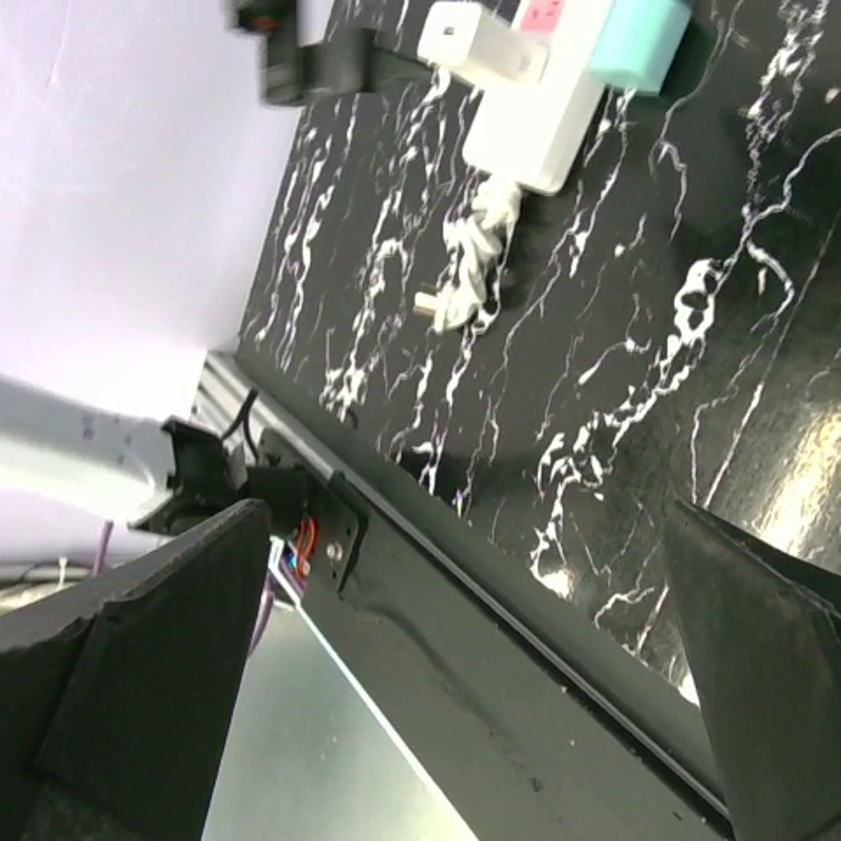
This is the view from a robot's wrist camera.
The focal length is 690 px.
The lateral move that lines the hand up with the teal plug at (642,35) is 96 millimeters right.
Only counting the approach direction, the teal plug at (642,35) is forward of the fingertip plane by 318 millimeters.
